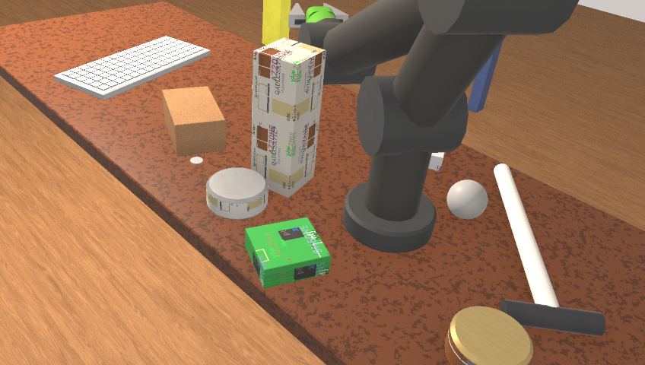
Relative to the hammer at (538, 275), the keyboard at (131, 67) is further back by 41 centimeters.
The depth of point (535, 293) is 63 centimeters.
From the viewpoint of this photo, the can at (487, 338) is 55 centimeters away.
Of the box at (286, 112) and point (532, 39), the more distant from the viewpoint is point (532, 39).
Measured from the camera, point (58, 74) is 101 centimeters away.
The estimated distance from the can at (487, 338) to point (4, 12) is 350 centimeters.
The vector from the box at (286, 112) to point (288, 224) has a length of 15 centimeters.
The z-distance from the camera to point (288, 224) is 68 centimeters.
